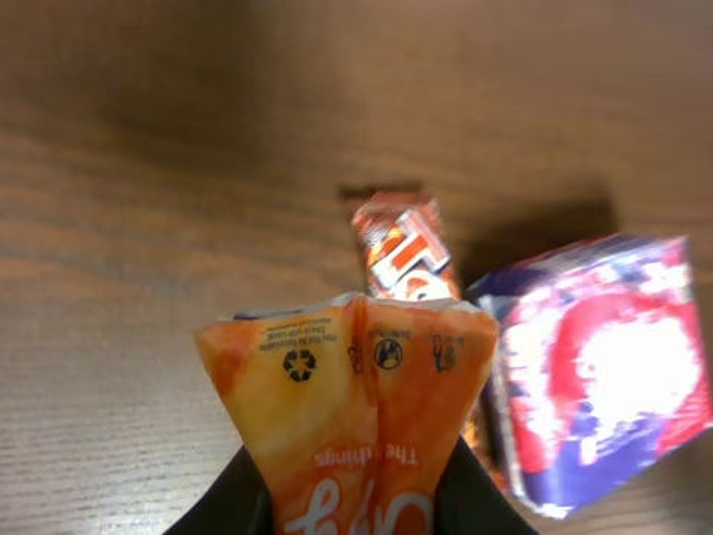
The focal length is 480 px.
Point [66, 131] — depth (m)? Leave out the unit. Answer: 0.194
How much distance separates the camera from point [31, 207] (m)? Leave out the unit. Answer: 0.190
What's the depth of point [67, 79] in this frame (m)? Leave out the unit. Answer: 0.194
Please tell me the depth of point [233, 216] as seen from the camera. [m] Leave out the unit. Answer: 0.222
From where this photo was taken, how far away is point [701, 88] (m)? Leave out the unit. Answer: 0.359
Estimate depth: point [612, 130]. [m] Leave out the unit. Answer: 0.321
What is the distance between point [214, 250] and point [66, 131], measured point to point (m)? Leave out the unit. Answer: 0.077
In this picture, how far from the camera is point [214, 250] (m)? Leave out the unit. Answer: 0.219
